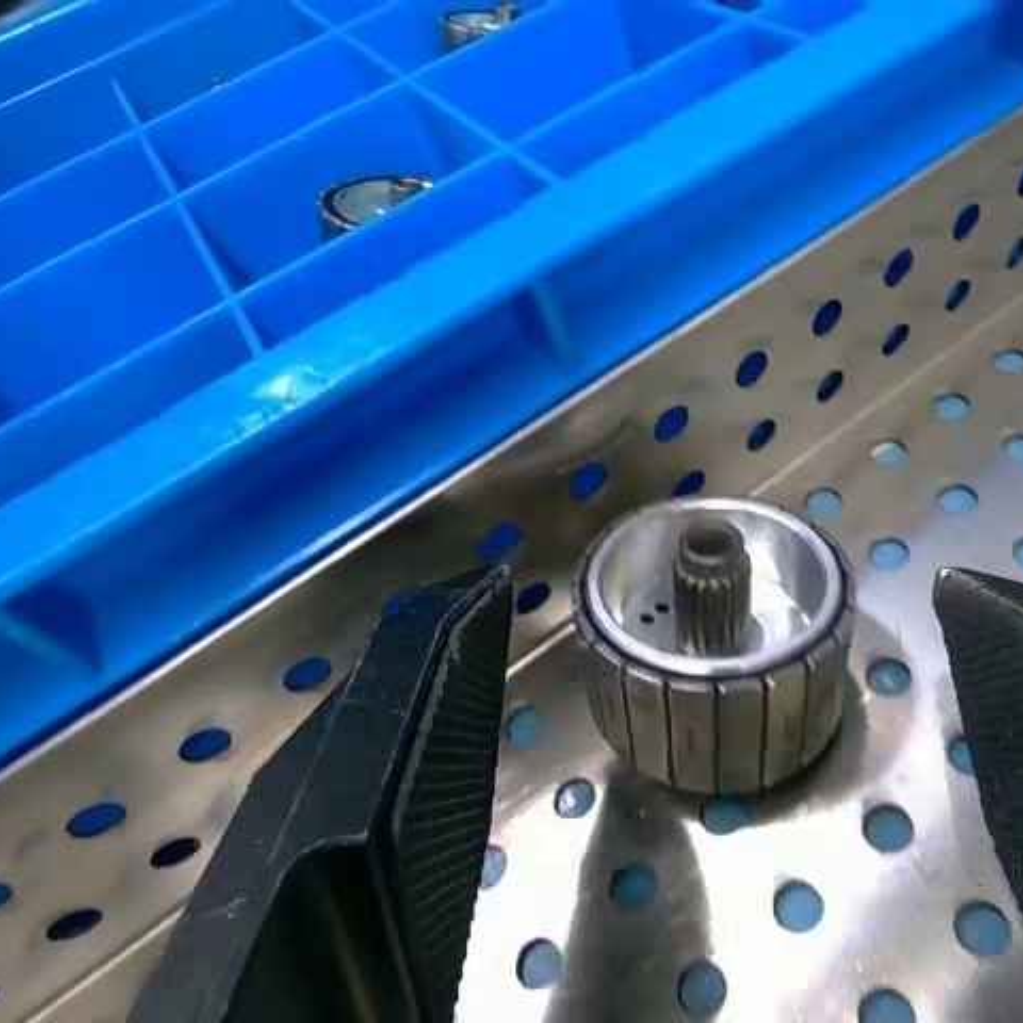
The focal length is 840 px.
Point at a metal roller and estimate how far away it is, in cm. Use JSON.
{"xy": [715, 612], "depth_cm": 9.8}
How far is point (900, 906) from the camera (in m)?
0.100
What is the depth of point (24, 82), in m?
0.224
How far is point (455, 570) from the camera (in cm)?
11.2
